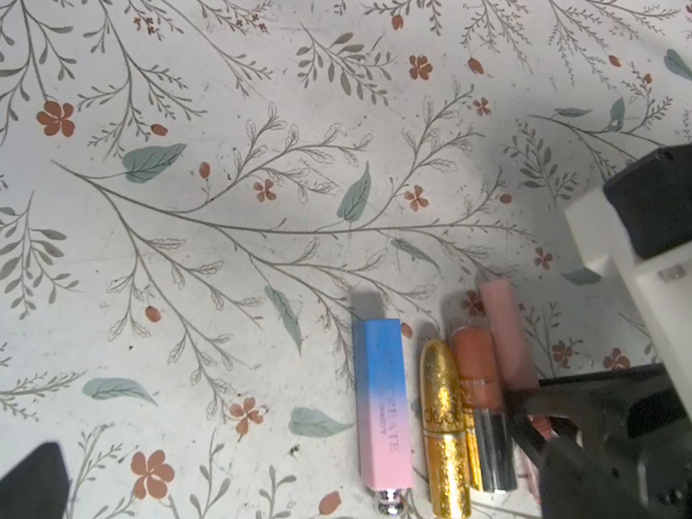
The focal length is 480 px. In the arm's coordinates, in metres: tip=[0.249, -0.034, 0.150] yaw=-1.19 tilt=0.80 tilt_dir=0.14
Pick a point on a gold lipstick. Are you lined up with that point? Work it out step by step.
Gold lipstick: at (443, 414)
Where the gripper would land if lowered straight down: (229, 401)
Offset right in the image ~ 0.099 m
Offset up in the image ~ -0.006 m
Image right, in the arm's axes = (cos(yaw), sin(yaw)) = (cos(-1.19), sin(-1.19)) = (0.372, -0.928)
Image up, in the arm's axes = (-sin(yaw), cos(yaw)) = (0.928, 0.372)
Move = offset right * image right + offset up * image up = 0.099 * (0.372, -0.928) + (-0.006) * (0.928, 0.372) = (0.031, -0.094) m
Target = tip + move = (0.249, -0.034) + (0.031, -0.094) = (0.280, -0.128) m
Length of the move = sqrt(0.031**2 + (-0.094)**2) = 0.099 m
Lined up (within 0.02 m)? 0.099 >= 0.02, so no
